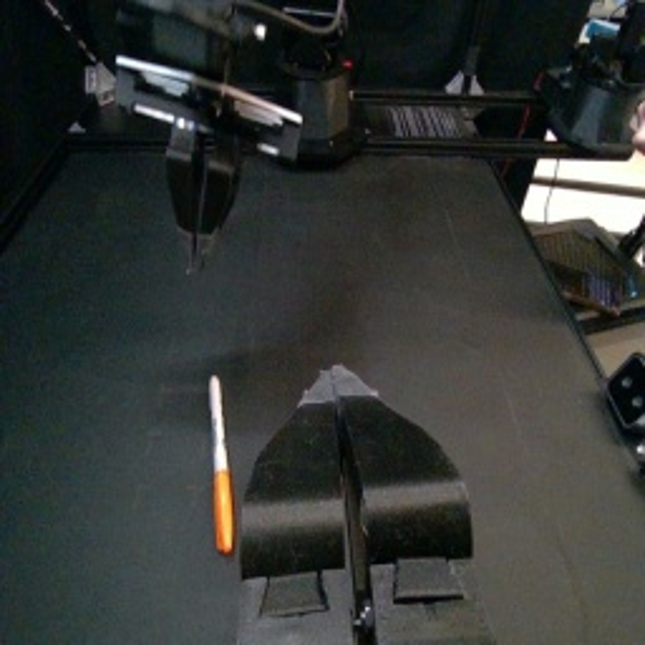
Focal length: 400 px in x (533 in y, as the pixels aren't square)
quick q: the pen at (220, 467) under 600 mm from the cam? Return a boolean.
True

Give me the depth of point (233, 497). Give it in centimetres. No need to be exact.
Looks like 34 cm.

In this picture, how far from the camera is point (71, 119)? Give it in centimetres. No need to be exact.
Maybe 69 cm.

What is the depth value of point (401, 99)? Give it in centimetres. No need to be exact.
84 cm, roughly.

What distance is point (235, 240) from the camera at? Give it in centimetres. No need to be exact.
54 cm.

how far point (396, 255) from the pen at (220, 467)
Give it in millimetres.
Looks like 322 mm.

